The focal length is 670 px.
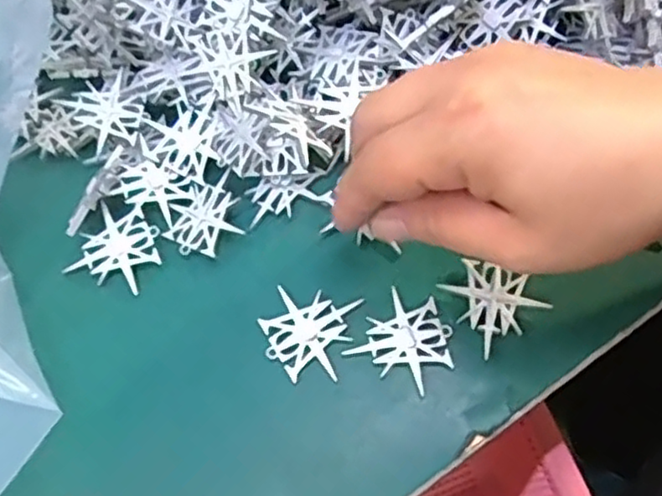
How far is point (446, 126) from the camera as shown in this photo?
7.39 inches

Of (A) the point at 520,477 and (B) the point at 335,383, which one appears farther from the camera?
(A) the point at 520,477

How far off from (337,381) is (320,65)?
0.135 metres

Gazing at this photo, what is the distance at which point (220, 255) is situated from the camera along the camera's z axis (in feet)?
0.908

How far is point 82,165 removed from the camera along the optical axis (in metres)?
0.300

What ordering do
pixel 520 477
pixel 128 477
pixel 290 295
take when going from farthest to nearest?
pixel 520 477
pixel 290 295
pixel 128 477

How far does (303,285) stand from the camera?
26.9cm

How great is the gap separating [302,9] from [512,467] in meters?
0.279

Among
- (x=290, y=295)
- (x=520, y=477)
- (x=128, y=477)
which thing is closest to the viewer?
(x=128, y=477)

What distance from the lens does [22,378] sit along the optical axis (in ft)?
0.830

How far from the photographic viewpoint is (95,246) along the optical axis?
278 mm

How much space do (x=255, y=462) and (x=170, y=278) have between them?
0.082 metres

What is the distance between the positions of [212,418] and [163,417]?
0.71 inches

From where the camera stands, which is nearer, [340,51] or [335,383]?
[335,383]

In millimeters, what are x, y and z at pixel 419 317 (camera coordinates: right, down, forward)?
(34, 27, 260)

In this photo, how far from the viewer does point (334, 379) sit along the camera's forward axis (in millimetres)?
254

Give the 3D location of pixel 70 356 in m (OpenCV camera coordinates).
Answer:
(-0.102, 0.043, 0.261)

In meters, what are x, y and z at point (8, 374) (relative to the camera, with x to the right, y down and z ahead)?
(-0.122, 0.048, 0.252)

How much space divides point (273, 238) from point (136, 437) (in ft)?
0.310

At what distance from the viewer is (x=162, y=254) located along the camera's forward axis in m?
0.277

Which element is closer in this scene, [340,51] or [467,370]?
[467,370]

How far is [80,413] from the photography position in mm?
250

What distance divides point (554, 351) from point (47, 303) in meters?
0.203
